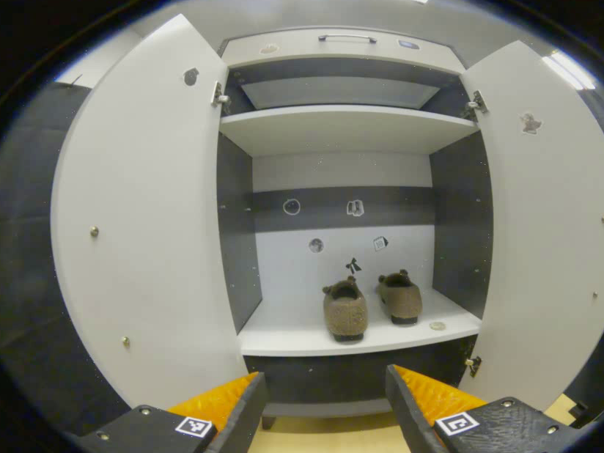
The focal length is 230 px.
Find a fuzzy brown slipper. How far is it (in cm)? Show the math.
Location: (344, 302)
Opposite edges: (323, 312), (366, 306)
Size in pixels = √((366 − 323)² + (312 − 306)²) = 43 px
Real size ≈ 7.9 cm
Distance from the camera = focal length × real size / size in pixels = 230 × 7.9 / 43 = 42.3 cm
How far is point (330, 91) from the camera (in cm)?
44.6
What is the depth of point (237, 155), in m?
0.459
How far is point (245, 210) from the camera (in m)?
0.541
